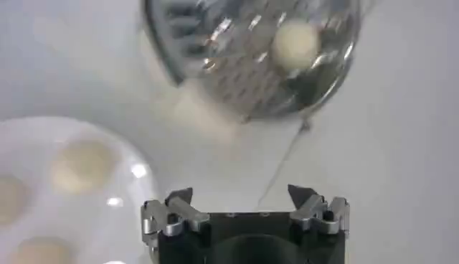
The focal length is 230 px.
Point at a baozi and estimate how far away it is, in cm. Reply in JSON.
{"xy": [295, 41], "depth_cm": 33.4}
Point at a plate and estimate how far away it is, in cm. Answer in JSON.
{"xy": [42, 135], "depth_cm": 33.9}
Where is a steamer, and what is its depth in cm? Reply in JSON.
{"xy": [237, 65], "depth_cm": 33.3}
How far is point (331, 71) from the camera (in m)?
0.34
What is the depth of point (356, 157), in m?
0.70
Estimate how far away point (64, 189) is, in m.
0.37
